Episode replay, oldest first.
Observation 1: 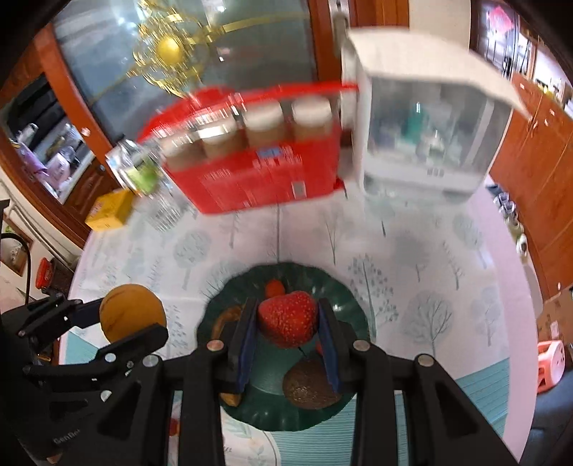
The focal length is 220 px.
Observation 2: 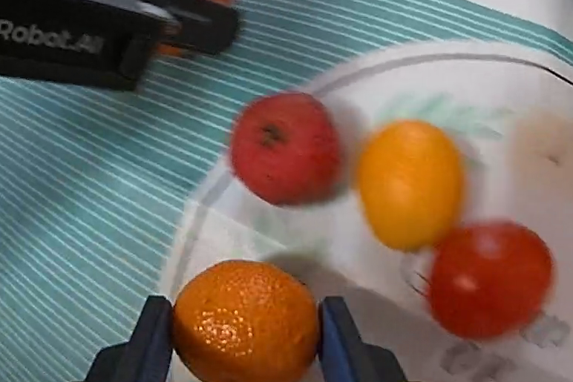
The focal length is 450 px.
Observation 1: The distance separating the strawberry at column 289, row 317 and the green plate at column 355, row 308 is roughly 7.6 in.
